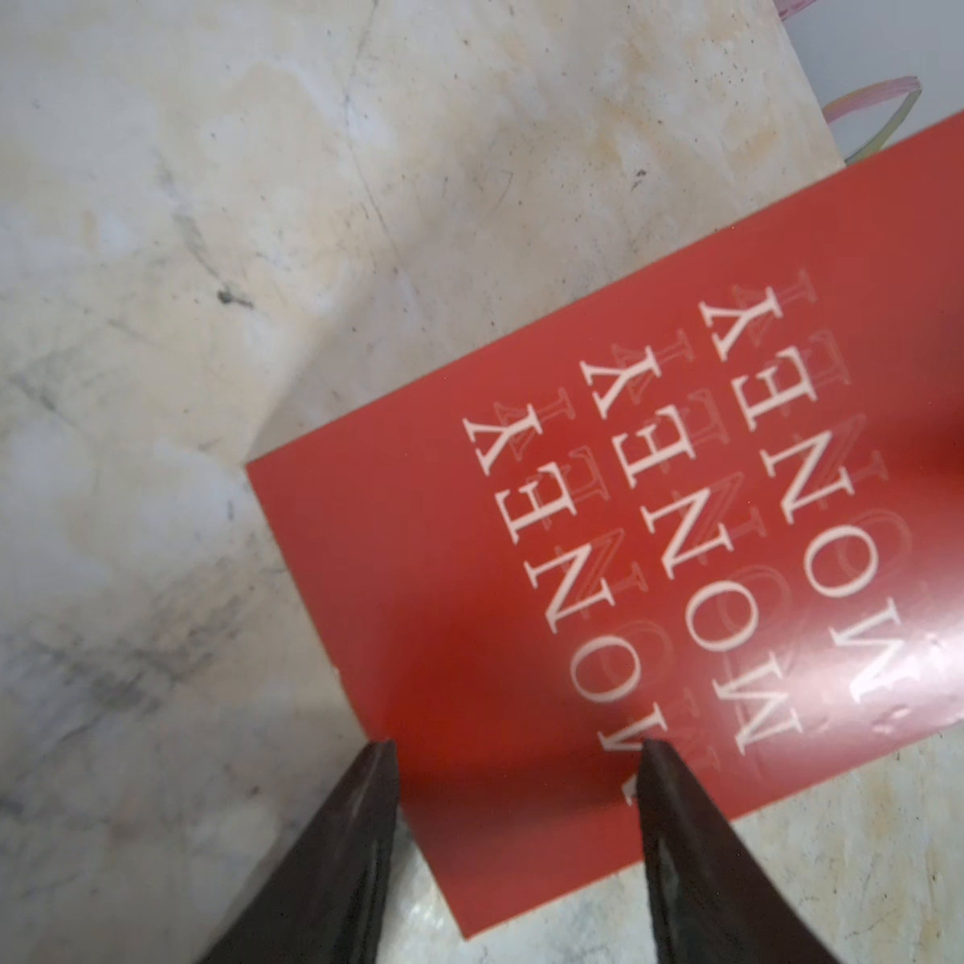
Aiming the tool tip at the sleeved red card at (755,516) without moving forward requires 4.1 cm right and 3.9 cm up.
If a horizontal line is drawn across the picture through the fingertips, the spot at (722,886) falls below it.
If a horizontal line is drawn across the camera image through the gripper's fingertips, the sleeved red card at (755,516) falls above it.
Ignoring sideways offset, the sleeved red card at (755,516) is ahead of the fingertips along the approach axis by 1.8 cm.
